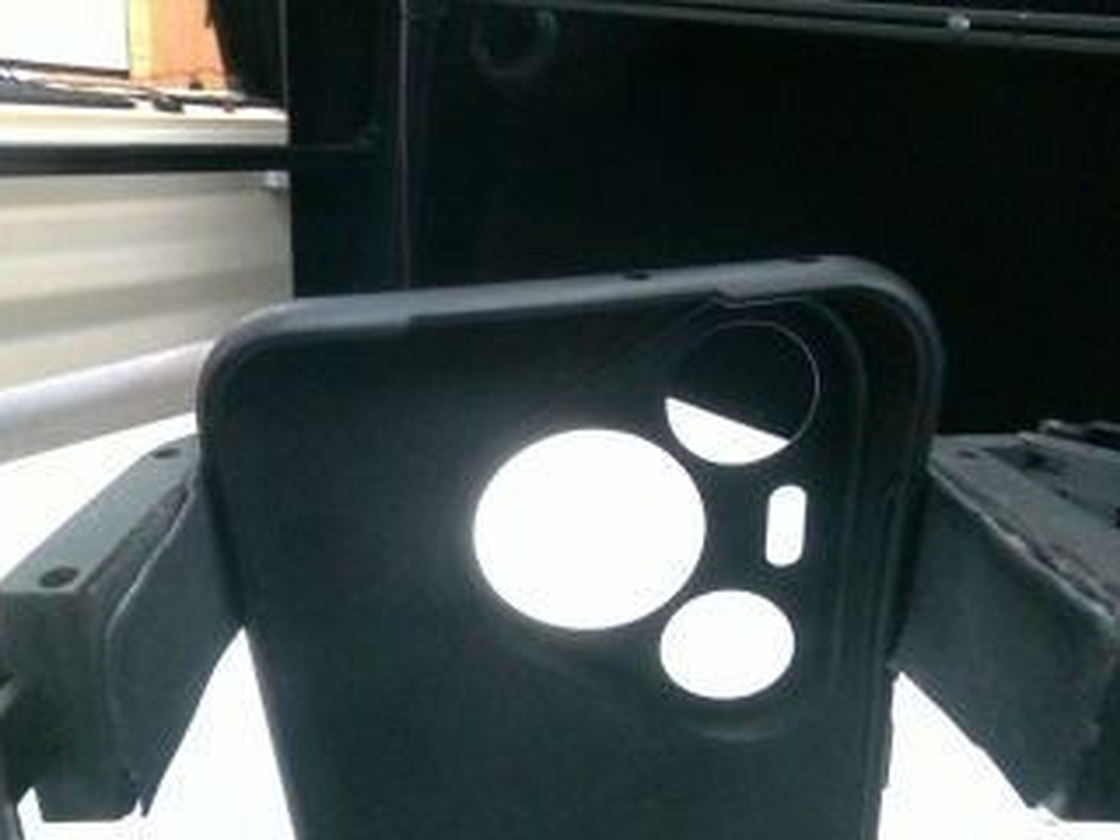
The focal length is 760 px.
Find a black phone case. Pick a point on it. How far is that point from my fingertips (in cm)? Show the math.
Where the fingertips would meet: pixel (545, 470), depth ~ 11.4 cm
Black phone case: pixel (477, 722), depth ~ 9.3 cm
Ahead = object depth - fingertip depth = 9.3 - 11.4 = -2.1 cm
Right of the fingertips ~ -1.0 cm
Down from the fingertips ~ 3.0 cm
Total distance = sqrt(ahead**2 + right**2 + down**2) = sqrt((-2.1)**2 + (-1.0)**2 + 3.0**2) = 3.8 cm
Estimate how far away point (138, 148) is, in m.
1.09
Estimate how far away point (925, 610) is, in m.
0.09
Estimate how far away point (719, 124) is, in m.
1.26
